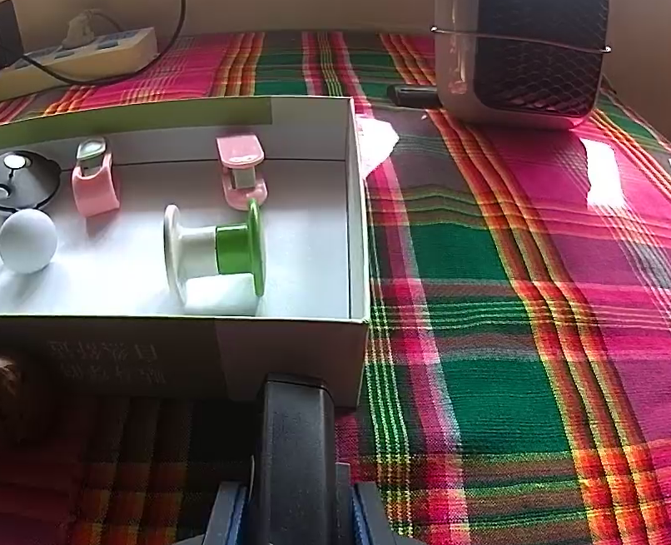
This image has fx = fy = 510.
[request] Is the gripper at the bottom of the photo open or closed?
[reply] It looks closed.
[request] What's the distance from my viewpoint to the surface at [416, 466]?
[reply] 13.0 centimeters
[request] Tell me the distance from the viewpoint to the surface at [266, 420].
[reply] 11.4 centimeters
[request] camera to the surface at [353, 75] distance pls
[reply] 38.0 centimeters
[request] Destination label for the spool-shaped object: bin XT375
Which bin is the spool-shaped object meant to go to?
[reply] Bin XT375
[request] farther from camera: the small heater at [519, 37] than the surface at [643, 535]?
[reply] yes
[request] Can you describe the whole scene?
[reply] An open box with a white interior sits on a bright plaid cloth and holds a white ball, two pink items, a white and green spool-shaped object and a dark rounded object. Behind it are a power strip with a cable and an appliance with a dark mesh front. A dark gripper reaches in from the bottom edge.
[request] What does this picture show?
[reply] It shows an open box holding several small objects on a colorful plaid cloth, with part of a dark gripper at the bottom edge.
